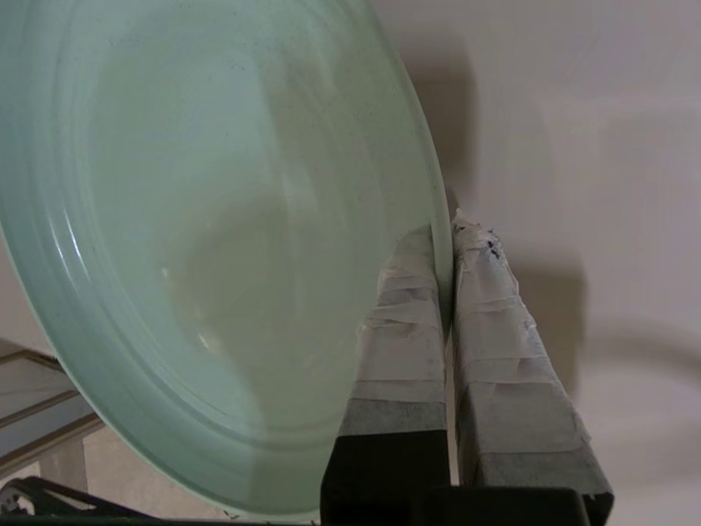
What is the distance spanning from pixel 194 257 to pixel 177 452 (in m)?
0.081

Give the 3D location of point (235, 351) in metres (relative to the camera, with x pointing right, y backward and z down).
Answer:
(-0.049, -0.220, 0.038)

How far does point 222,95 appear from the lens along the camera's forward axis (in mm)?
192

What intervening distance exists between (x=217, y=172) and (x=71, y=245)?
0.075 meters

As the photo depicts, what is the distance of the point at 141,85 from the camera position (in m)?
0.203

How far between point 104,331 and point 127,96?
100 mm

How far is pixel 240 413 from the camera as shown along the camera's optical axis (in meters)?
0.216

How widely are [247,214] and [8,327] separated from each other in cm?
20.8

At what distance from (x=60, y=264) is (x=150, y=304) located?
0.040 m

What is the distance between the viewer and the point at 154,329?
23.2 cm

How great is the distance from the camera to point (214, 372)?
0.224 meters

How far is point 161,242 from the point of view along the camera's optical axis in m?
0.226

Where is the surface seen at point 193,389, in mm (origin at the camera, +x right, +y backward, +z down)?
(-68, -225, 56)

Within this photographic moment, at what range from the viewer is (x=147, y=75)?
20.0cm

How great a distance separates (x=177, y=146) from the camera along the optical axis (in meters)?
0.210

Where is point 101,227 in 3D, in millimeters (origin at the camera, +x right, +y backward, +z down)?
(-107, -228, -16)

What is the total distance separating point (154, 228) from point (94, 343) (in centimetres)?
5.6

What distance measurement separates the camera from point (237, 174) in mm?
202
